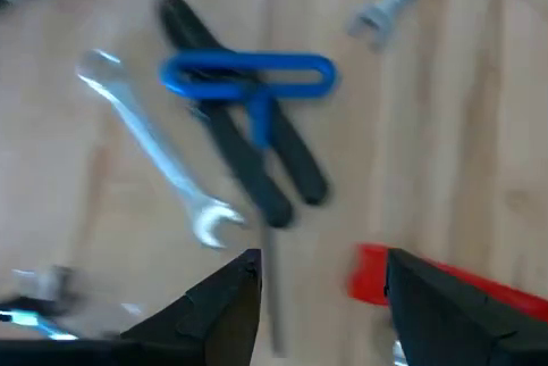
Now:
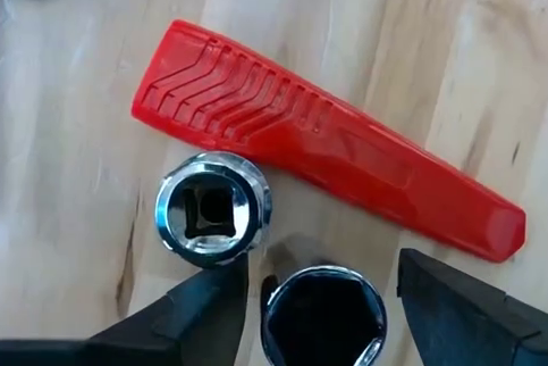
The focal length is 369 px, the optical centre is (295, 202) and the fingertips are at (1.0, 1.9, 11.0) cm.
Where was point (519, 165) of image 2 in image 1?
[543, 278]
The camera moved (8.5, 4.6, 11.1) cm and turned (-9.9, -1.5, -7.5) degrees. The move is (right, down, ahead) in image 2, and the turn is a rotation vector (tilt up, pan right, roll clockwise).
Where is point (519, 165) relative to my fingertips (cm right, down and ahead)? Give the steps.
Match in image 1: (543, 278)
Lens distortion: small
Without the rotation = (543, 278) rotated by (9.9, 1.5, 7.5) degrees = (542, 246)
Parallax in y = 246 - 165 = 81 px
Pixels from centre = 246 - 202 = 44 px
Depth = (focal length * move down - pixels from centre * move ahead) / parallax = (369 * 4.6 - 44 * 11.1) / 81 = (1697.4 - 488.4) / 81 = 1209 / 81 = 14.9 cm
Right of the camera = (x - centre x) * depth / focal length = (519 - 295) * 14.9 / 369 = 9.0 cm
Down from the camera = (y - centre y) * depth / focal length = (165 - 202) * 14.9 / 369 = -1.5 cm
From the fingertips = (right, down, depth) - fingertips = (9.0, -1.5, 14.9) - (1.0, 1.9, 11.0) = (8.0, -3.4, 3.9) cm
If I closed now, would that point be between the fingertips? no
